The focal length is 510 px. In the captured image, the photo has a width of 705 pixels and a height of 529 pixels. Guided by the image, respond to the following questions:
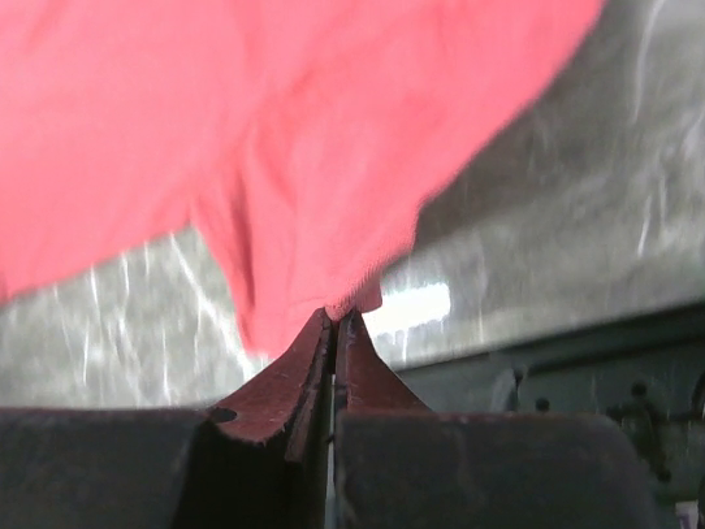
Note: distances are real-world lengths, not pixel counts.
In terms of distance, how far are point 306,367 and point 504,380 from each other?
0.168m

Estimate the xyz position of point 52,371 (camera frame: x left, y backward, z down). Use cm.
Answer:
(21.4, -36.3, 7.6)

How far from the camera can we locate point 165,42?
273mm

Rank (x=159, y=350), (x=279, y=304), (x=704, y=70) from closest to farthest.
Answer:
(x=704, y=70)
(x=279, y=304)
(x=159, y=350)

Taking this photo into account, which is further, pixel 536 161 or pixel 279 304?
pixel 279 304

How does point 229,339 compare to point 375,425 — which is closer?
point 375,425

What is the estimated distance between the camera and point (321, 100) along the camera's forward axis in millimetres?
247

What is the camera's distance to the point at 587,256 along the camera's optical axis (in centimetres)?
22.0

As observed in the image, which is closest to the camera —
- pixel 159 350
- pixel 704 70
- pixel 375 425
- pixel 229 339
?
pixel 375 425

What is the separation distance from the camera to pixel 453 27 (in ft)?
0.711

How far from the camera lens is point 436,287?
9.74 inches

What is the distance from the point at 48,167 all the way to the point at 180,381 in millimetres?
160

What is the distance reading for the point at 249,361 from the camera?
11.70 inches

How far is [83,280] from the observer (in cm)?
33.3

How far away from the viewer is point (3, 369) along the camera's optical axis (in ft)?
1.257

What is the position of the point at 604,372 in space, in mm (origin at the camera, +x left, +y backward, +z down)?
(-109, -220, 47)

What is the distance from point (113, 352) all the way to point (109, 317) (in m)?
0.024

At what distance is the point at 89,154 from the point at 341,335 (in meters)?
0.258

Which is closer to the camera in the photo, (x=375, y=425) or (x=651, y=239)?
(x=375, y=425)

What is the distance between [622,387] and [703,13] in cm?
15.1

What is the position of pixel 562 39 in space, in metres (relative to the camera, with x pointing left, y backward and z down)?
(-0.084, -0.202, -0.090)

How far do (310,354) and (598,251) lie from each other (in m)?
0.161

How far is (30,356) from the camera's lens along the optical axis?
0.369 metres
